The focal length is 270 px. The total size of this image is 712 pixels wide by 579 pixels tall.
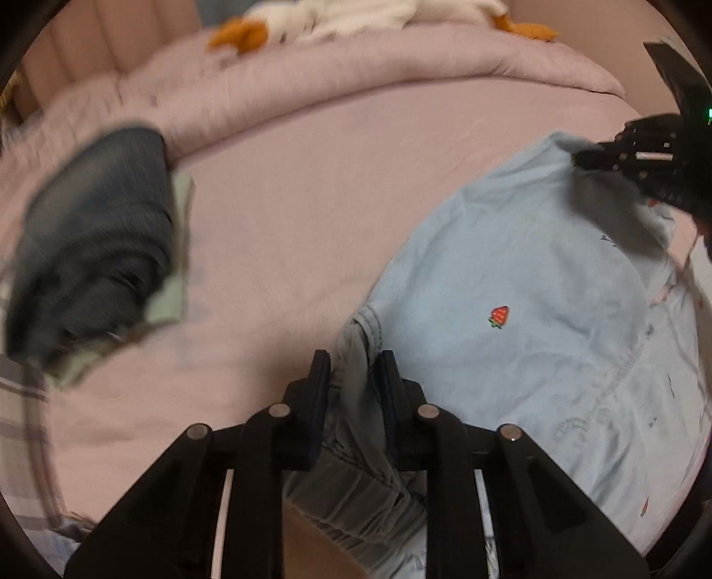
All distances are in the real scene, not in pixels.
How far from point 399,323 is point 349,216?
0.10 meters

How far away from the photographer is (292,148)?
260mm

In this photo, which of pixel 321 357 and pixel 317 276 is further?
pixel 317 276

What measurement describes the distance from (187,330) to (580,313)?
29.0cm

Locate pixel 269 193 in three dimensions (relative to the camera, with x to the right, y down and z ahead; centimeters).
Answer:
(-8.1, -8.9, 23.1)

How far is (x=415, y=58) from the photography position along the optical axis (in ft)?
0.94

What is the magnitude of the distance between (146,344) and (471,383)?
0.799ft

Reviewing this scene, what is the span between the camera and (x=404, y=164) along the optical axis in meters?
0.23

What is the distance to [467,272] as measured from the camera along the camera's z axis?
171 mm

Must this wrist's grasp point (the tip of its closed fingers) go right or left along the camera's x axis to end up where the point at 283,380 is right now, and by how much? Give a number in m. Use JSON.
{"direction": "left", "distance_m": 0.045}

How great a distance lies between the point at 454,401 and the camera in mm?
133

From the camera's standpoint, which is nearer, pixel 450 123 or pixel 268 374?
pixel 268 374

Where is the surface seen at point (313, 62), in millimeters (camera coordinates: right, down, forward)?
(-59, -302, 264)

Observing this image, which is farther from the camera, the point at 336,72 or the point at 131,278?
the point at 336,72

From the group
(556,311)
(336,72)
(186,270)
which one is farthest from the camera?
(336,72)

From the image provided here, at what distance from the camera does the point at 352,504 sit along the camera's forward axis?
0.11m

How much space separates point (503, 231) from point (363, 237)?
0.11 metres

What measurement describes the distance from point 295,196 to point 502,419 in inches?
9.02

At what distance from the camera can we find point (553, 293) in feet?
0.50

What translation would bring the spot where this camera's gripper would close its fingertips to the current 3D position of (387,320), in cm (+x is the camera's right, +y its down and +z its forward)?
(1.8, -1.6, 2.9)

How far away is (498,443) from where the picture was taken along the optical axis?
6.2cm

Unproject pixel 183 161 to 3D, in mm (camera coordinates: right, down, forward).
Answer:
(-237, -174, 284)

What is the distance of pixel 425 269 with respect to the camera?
17.5cm

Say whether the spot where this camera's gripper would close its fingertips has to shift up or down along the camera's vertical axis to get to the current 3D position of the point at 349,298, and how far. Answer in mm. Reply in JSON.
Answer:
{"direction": "up", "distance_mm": 29}

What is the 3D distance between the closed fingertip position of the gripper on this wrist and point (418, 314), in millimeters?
52

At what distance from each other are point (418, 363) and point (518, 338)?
2.55 inches

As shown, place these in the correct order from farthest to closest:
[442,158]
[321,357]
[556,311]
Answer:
[442,158]
[556,311]
[321,357]
